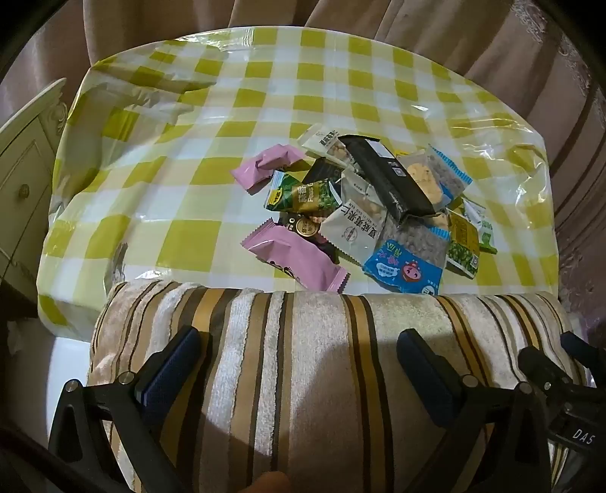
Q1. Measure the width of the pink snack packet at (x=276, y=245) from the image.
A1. approximately 0.032m

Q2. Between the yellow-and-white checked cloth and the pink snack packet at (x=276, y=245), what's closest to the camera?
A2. the pink snack packet

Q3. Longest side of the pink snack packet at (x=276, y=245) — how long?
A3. approximately 0.085m

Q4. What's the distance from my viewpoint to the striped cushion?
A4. approximately 0.092m

